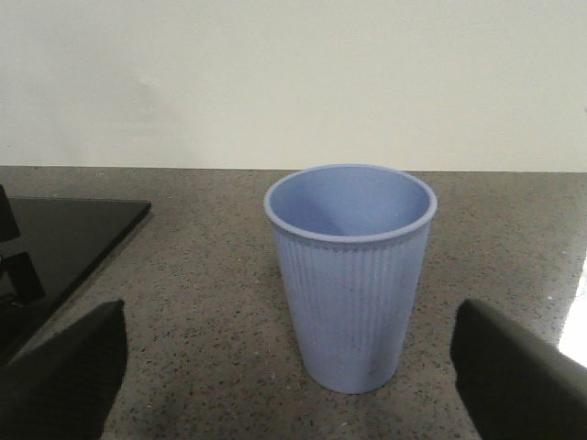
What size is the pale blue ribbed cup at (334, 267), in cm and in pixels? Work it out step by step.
True size: about 11.8 cm
Opposite edges: (309, 373), (359, 165)
Size in the image = sqrt((359 - 309)^2 + (373 - 165)^2) = 214 px
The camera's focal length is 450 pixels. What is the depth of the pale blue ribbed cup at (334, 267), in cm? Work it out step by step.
Distance = focal length * true size / size in the image = 450 * 11.8 / 214 = 24.8 cm
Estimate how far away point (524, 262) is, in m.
0.34
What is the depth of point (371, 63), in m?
0.47
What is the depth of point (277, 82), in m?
0.49
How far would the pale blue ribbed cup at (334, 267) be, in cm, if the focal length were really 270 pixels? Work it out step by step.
Distance = focal length * true size / size in the image = 270 * 11.8 / 214 = 14.9 cm
